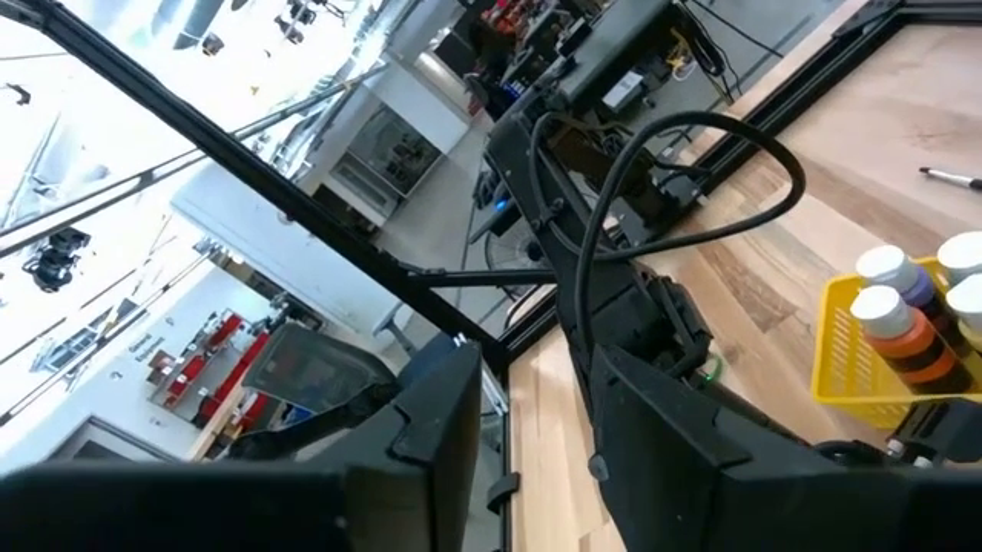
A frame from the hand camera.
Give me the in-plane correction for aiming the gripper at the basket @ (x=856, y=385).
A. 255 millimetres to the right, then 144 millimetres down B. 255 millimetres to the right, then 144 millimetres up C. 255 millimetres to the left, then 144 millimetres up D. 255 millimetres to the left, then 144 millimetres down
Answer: A.
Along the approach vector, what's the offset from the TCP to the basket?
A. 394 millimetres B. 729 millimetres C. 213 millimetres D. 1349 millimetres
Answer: C.
